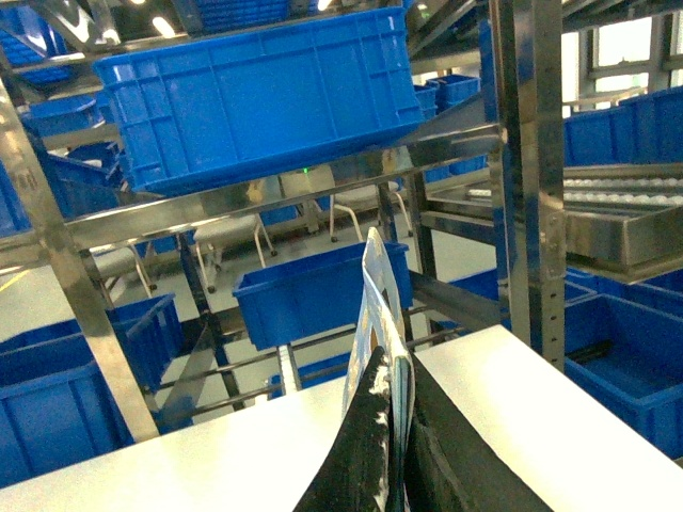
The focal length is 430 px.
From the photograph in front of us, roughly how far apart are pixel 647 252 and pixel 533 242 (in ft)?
0.565

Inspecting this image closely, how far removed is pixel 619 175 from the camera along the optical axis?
1.155 m

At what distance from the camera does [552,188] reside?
2.397 ft

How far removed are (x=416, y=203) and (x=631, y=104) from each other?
1.975ft

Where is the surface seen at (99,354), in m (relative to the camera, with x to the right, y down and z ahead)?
(-0.356, 0.130, 0.608)

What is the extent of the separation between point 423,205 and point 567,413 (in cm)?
88.0

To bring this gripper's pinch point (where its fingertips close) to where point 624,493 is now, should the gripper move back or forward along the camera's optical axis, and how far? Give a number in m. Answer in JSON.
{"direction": "forward", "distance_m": 0.335}

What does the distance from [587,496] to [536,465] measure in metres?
0.057

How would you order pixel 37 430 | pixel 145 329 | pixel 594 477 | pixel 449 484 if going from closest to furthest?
pixel 449 484, pixel 594 477, pixel 37 430, pixel 145 329

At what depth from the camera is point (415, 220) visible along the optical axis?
1361mm

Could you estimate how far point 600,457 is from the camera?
479 mm

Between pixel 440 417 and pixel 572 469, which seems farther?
pixel 572 469

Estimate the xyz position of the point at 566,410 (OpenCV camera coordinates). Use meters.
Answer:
(0.279, 0.190, 0.551)

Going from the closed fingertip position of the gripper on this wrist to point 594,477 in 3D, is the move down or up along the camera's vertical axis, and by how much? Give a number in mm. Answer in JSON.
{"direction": "down", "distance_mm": 208}

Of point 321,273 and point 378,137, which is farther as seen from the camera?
point 321,273

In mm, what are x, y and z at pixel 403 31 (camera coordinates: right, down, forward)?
(76, -327, 601)

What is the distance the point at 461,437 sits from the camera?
2.73 inches

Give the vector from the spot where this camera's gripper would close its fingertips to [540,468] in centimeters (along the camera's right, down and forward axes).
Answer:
(20.6, 20.9, 37.9)

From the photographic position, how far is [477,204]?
1064 millimetres

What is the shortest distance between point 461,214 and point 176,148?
2.670ft

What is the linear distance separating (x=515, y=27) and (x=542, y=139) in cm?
17.6

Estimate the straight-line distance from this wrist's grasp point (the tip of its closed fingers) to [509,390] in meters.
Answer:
0.572

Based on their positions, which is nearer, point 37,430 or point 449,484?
point 449,484

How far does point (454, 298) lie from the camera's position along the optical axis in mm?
1097

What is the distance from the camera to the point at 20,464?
69.7 centimetres

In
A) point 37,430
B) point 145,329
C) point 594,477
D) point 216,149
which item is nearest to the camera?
point 594,477

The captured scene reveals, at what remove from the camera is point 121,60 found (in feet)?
1.744
